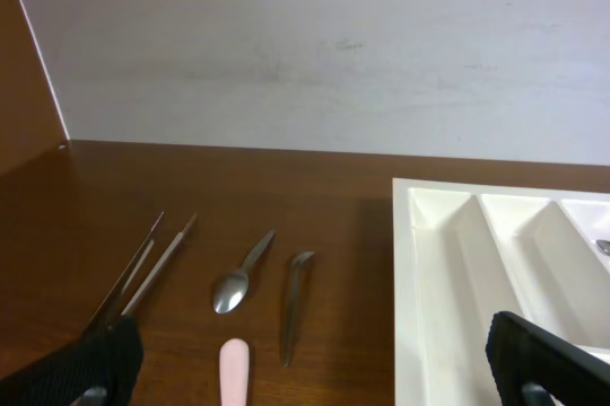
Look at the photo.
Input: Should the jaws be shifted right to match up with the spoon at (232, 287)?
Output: no
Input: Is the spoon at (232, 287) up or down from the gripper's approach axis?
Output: down
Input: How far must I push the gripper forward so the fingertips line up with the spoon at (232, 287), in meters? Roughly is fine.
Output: 0.20
